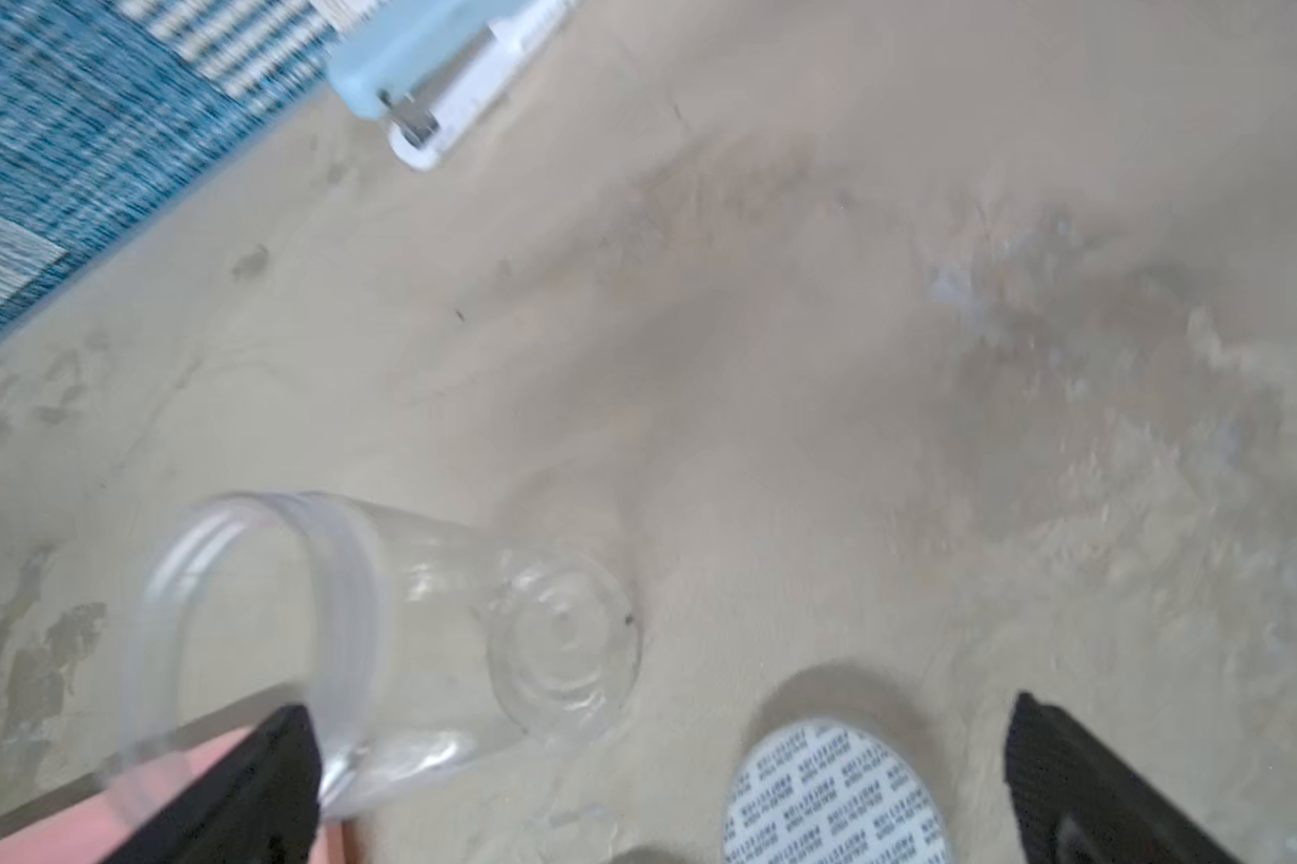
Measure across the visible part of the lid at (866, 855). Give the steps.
True span ~ 5.3 cm
Edges: (724, 855), (948, 855)
Span in the image = 948 - 724 = 224 px
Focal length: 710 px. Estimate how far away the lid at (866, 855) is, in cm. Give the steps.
Distance = focal length * true span / span in the image = 710 * 5.3 / 224 = 16.8 cm
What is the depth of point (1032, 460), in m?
0.190
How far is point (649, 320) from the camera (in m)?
0.248
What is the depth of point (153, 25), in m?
0.357
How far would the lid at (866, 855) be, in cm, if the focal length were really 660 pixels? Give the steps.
Distance = focal length * true span / span in the image = 660 * 5.3 / 224 = 15.6 cm
